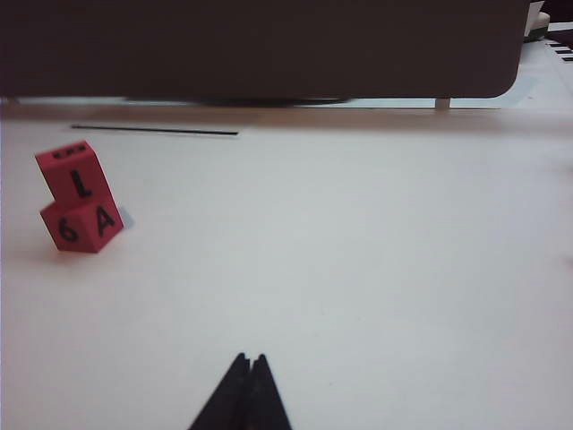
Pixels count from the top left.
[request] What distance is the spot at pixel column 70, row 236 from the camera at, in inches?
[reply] 16.7 inches
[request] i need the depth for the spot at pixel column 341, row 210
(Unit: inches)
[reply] 17.9 inches
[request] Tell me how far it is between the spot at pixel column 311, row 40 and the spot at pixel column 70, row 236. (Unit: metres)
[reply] 0.471 metres
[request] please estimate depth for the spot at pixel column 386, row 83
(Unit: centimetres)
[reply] 67.4 centimetres
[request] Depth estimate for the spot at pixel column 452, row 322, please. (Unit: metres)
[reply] 0.310 metres
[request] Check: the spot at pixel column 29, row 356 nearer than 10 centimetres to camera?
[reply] no
